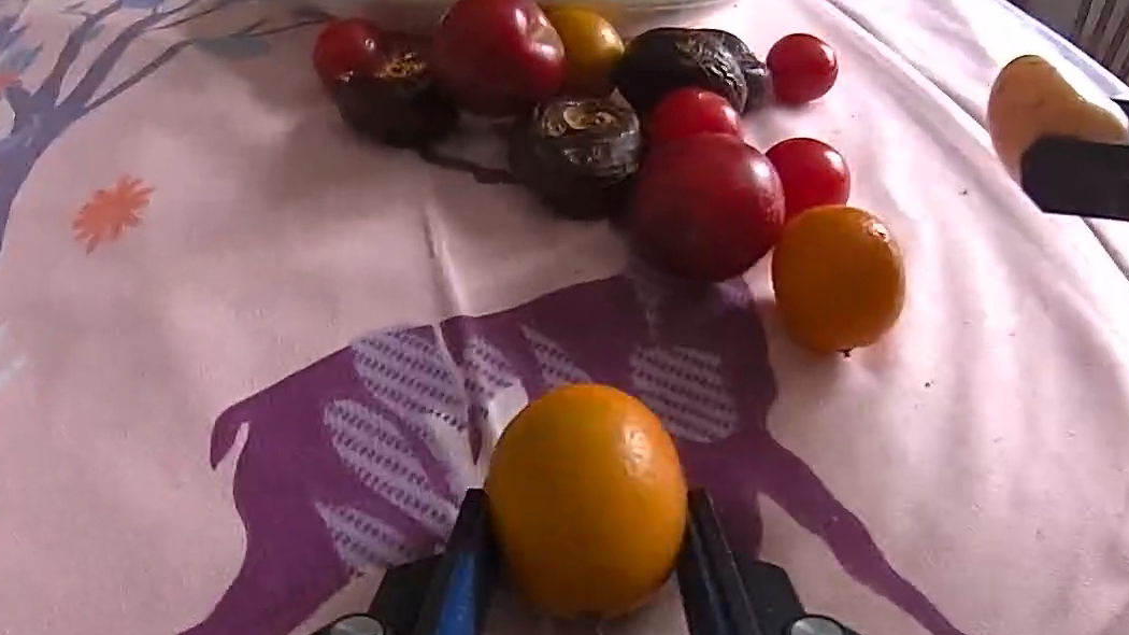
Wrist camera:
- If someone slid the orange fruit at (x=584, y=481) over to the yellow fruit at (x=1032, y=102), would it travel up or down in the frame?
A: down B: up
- B
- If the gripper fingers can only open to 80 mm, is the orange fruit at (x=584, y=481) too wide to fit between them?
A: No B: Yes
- A
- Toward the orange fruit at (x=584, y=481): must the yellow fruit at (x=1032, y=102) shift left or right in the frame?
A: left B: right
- A
